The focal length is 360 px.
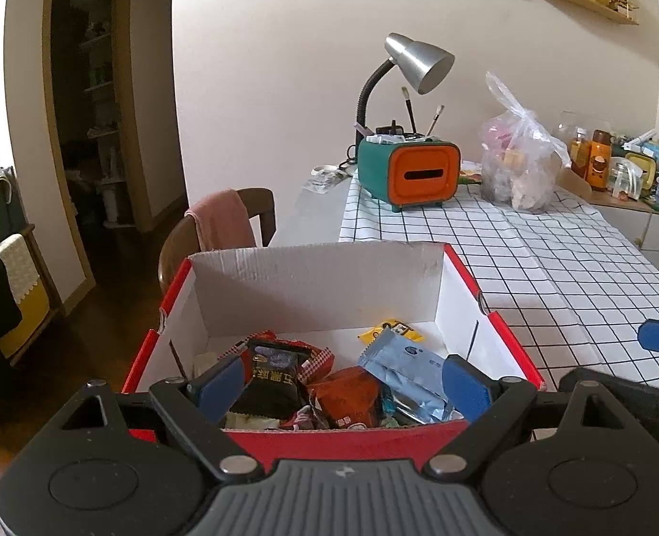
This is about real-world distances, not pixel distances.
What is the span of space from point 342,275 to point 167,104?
2.860m

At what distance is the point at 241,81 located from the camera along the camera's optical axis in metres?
1.018

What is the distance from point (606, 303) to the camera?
1.419 ft

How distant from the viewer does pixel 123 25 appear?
1795 mm

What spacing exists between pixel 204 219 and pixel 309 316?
1.312 feet

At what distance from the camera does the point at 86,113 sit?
7.552 ft

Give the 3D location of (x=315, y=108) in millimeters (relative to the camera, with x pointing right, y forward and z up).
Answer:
(-47, 1048, 500)

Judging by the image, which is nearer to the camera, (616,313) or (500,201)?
(616,313)

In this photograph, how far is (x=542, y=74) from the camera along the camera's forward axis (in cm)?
91.5

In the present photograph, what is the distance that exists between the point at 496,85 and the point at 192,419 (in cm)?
89.4

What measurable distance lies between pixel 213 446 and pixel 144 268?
2.327 m

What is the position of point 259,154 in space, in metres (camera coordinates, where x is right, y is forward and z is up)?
(-0.233, 1.131, 0.377)

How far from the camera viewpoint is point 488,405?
0.314 feet

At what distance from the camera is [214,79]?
40.03 inches

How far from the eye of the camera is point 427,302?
1.277ft

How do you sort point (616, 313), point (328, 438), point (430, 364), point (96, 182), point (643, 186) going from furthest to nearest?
1. point (96, 182)
2. point (643, 186)
3. point (616, 313)
4. point (430, 364)
5. point (328, 438)

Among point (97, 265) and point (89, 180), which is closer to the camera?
point (97, 265)

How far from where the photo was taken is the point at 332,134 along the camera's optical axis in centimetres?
108.2

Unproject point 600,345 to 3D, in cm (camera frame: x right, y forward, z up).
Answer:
(34.9, 35.5, -9.9)

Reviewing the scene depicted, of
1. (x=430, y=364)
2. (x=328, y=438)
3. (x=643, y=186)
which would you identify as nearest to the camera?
(x=328, y=438)

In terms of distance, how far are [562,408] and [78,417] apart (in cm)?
13.0

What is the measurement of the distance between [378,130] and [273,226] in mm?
362

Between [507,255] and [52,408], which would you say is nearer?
[507,255]
